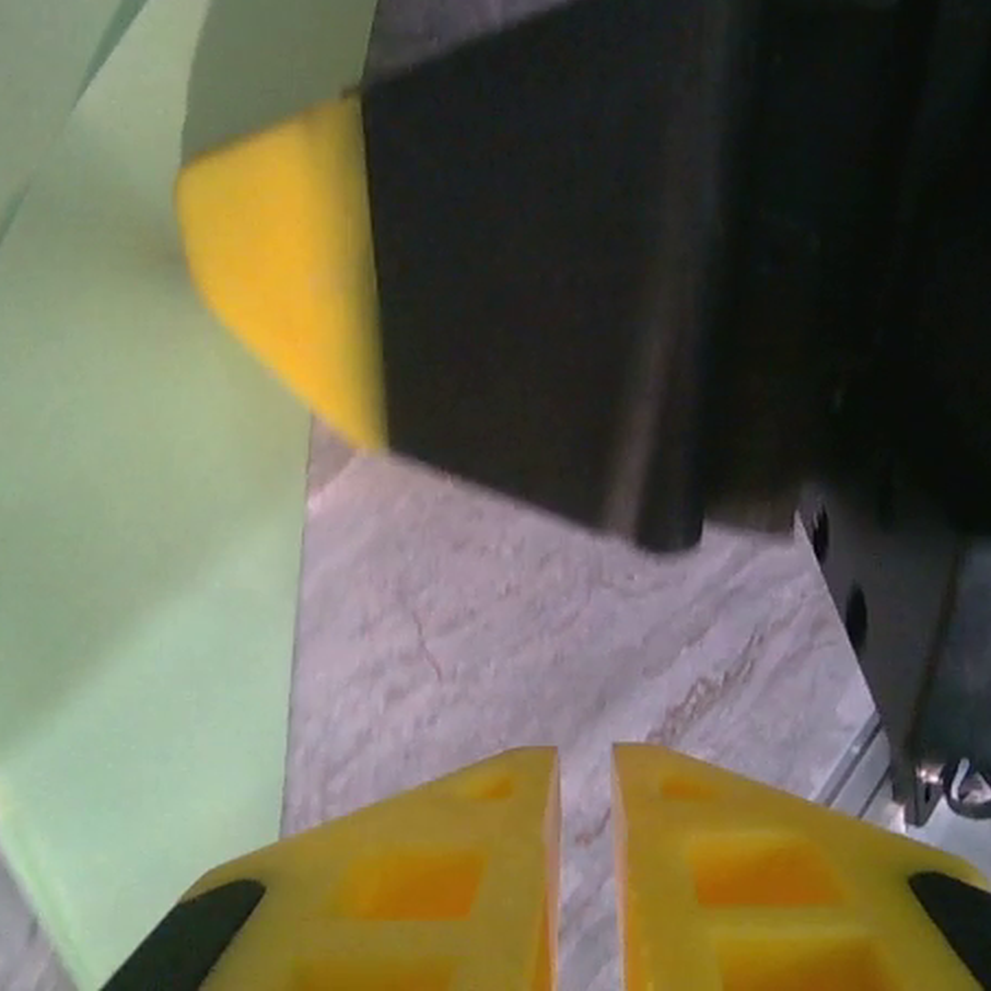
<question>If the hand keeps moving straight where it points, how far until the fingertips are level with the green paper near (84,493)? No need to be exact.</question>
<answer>Approx. 0.02 meters</answer>
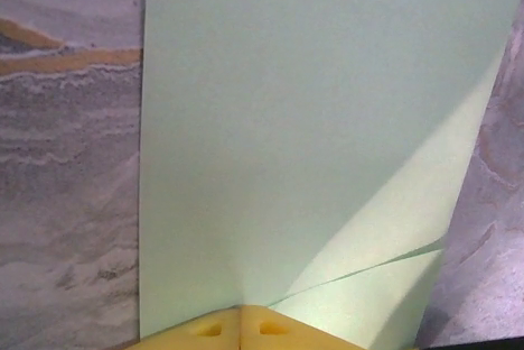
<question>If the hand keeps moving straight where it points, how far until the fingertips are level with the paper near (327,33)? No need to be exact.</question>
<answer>Approx. 0.02 meters</answer>
